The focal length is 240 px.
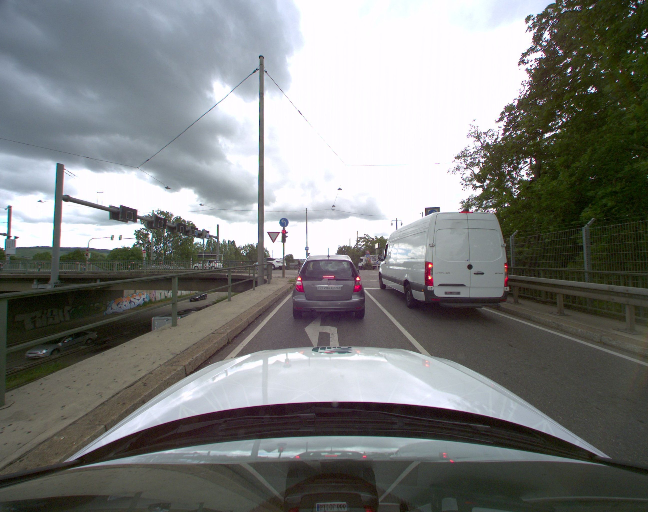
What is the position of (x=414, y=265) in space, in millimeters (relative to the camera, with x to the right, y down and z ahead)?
(2365, 287, 6689)

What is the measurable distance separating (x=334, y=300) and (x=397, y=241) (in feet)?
13.9

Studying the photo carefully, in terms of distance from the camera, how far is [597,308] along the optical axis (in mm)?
5461

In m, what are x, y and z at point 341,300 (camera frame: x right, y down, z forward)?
(0.30, 1.04, 5.58)

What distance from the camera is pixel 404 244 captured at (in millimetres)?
7918

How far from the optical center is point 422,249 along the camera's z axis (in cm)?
620

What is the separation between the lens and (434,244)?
219 inches

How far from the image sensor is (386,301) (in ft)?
26.6

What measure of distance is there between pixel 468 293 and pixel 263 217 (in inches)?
384

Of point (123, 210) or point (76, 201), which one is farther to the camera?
point (123, 210)

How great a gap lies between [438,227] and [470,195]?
17.1 metres

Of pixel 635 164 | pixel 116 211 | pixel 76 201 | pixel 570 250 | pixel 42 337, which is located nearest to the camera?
pixel 635 164

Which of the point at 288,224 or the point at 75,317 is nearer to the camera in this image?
the point at 288,224

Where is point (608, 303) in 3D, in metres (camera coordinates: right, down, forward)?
(6.13, 1.05, 5.30)

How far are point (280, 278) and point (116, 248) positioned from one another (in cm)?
6563

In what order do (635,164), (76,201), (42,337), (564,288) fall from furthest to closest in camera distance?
(42,337) → (76,201) → (635,164) → (564,288)

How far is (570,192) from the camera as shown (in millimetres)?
8764

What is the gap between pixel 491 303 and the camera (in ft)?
17.8

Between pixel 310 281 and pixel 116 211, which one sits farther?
pixel 116 211

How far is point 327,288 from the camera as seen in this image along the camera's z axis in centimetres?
570

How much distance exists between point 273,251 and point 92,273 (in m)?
24.1

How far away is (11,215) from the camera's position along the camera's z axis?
3937 cm

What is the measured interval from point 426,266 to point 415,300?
1.23m
